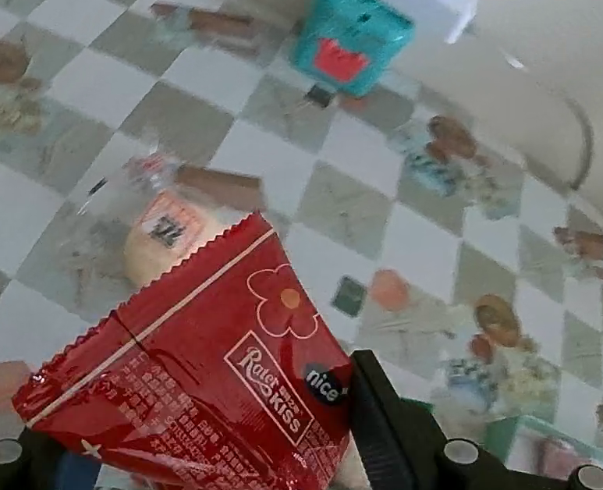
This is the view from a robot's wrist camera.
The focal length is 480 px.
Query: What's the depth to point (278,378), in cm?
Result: 10.1
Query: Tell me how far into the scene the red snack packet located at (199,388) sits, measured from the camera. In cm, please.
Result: 9.2
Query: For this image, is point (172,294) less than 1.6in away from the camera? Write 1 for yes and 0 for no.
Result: 0
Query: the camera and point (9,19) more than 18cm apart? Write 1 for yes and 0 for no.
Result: 1
